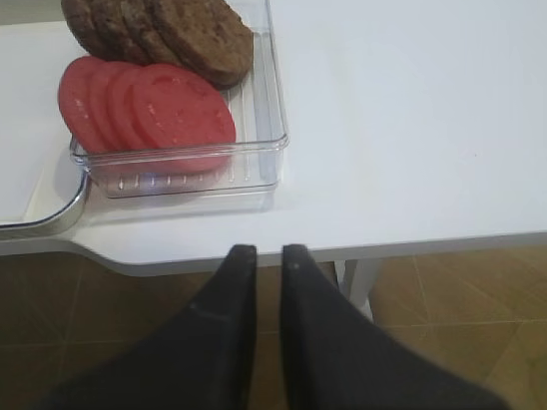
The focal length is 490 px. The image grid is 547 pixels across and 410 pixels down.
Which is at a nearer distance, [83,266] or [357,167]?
[357,167]

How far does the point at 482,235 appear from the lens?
315 mm

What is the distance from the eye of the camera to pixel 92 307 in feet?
3.691

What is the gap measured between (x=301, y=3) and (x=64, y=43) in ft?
0.735

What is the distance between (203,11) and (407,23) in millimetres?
194

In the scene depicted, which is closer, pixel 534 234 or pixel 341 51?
pixel 534 234

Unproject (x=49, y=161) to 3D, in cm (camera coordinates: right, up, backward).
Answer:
(-16.2, 3.2, -35.3)

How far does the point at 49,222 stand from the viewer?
0.978 feet

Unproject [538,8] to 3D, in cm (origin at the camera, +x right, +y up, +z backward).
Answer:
(24.7, 18.4, -45.1)

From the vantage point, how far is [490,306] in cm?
110.7

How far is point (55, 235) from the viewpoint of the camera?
30.9 centimetres

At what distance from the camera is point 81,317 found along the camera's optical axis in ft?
3.654

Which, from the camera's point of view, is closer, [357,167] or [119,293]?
[357,167]

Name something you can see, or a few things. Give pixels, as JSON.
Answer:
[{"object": "clear box", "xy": [274, 107]}]

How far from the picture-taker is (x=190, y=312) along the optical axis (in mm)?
83

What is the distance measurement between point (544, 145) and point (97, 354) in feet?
3.200

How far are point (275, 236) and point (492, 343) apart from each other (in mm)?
917

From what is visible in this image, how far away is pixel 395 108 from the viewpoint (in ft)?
1.248
